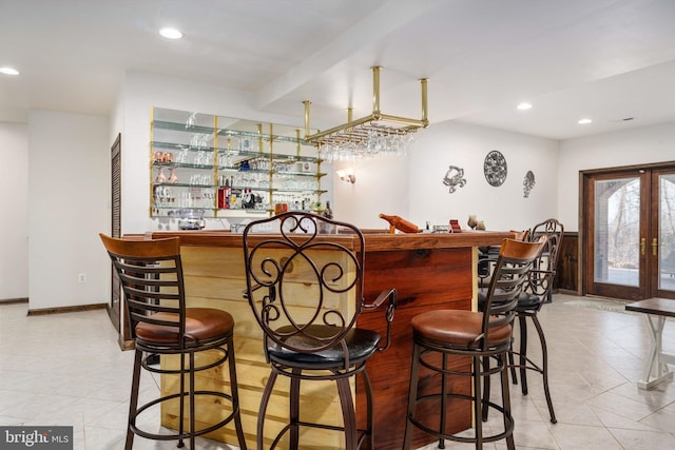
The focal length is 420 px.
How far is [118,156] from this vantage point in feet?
14.4

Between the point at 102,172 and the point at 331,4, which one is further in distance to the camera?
the point at 102,172

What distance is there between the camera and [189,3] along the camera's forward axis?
2.72 meters

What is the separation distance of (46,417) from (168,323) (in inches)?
58.8

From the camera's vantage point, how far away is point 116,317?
457cm

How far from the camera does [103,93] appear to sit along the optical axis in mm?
4699

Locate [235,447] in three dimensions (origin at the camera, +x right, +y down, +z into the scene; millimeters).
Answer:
(-526, 1151, 2158)

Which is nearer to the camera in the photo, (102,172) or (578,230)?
(102,172)

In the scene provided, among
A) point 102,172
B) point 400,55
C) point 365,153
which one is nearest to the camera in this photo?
point 400,55

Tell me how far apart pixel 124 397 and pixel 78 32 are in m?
2.70

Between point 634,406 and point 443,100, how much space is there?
9.98ft

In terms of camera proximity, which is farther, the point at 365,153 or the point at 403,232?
the point at 365,153

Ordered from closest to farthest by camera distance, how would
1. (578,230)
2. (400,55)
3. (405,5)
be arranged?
1. (405,5)
2. (400,55)
3. (578,230)

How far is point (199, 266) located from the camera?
223 centimetres

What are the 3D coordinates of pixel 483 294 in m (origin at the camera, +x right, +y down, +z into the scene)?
(0.92, 0.44, 2.63)

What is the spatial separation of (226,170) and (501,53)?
9.36 ft

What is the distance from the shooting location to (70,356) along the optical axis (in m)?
3.69

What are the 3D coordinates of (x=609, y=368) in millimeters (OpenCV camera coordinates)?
(2218, 1171, 3408)

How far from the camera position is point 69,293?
5.64 metres

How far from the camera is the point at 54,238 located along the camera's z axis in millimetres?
5574

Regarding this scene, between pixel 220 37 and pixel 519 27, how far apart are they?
2.13 meters

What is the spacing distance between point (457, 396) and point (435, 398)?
6.9 inches

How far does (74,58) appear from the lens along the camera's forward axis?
12.1 feet
